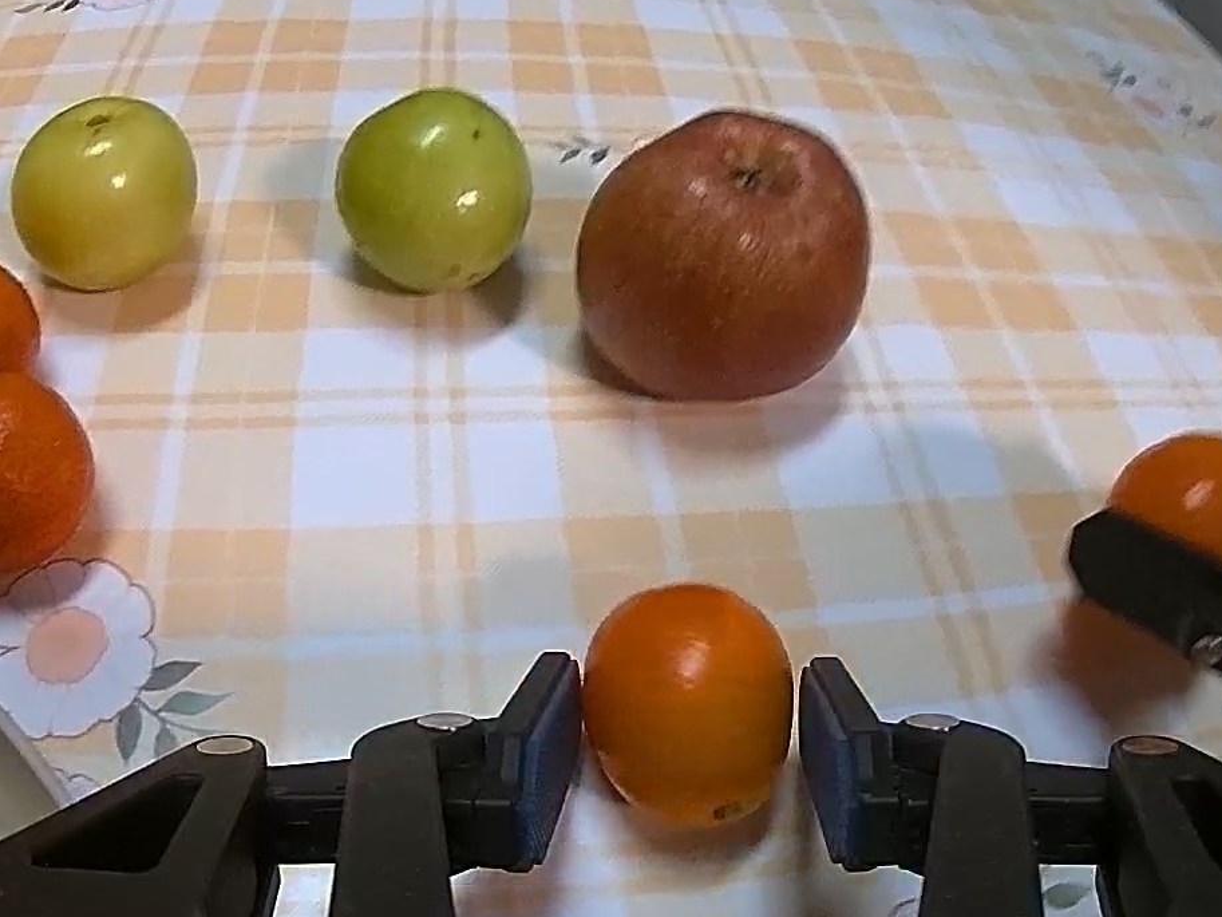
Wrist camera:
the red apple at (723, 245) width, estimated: 62 millimetres
